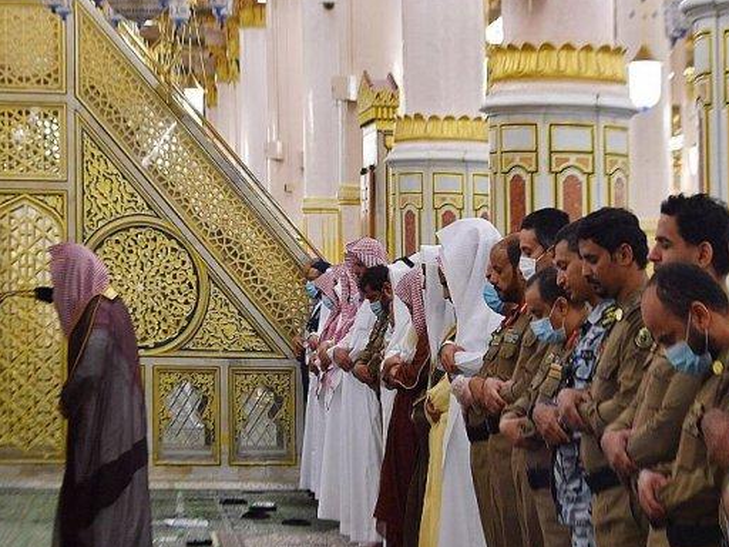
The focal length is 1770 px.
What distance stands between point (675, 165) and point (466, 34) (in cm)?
1435

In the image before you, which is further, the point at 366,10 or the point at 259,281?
the point at 366,10

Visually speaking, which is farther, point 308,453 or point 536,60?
point 308,453

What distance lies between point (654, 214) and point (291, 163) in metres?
10.3

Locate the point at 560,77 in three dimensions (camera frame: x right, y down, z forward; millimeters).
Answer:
(1013, -1014, 9204)

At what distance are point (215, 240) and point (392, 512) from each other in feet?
15.5

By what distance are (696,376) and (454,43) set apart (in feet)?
24.7

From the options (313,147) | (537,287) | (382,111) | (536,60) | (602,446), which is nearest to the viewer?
(602,446)

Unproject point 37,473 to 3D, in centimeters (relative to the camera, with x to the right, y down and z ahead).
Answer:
(-226, 138, 1222)

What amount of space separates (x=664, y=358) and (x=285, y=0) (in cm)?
2061

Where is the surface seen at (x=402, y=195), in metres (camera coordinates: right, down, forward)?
(0.25, -0.52, 11.92)

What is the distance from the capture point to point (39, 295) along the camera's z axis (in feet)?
24.7

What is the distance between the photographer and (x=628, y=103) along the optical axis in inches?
365

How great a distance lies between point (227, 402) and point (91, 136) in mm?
2098

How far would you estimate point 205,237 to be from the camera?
12531mm

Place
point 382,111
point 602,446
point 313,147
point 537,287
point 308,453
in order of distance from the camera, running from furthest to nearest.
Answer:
1. point 313,147
2. point 382,111
3. point 308,453
4. point 537,287
5. point 602,446

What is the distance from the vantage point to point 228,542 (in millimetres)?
9716

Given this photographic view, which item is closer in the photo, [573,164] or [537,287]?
[537,287]

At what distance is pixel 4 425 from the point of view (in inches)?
482

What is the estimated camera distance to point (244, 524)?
10.4 meters

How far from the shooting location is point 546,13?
32.4 feet

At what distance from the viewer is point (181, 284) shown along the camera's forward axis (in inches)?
493

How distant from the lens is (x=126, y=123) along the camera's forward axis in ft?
41.0
